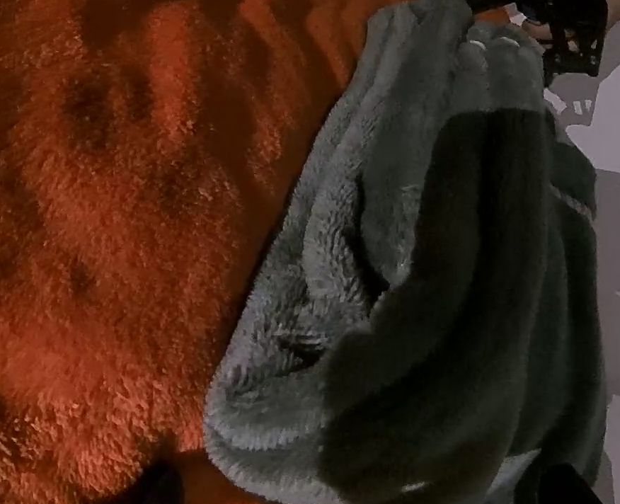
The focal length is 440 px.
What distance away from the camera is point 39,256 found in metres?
0.091

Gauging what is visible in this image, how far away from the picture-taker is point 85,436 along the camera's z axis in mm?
88

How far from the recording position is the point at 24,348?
0.082 meters

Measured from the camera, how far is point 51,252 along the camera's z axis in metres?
0.093

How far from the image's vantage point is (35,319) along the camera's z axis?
86 mm

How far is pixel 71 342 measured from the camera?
92 mm

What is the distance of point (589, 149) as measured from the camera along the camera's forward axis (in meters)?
1.006
